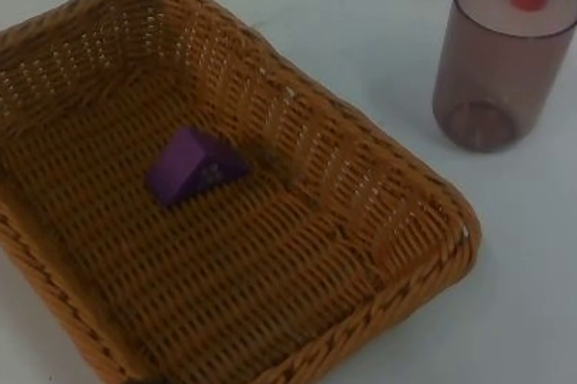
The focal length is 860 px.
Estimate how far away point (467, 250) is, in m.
0.427
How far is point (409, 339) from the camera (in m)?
0.458
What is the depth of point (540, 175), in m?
0.530
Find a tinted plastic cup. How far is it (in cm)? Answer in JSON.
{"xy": [502, 52], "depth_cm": 48.7}
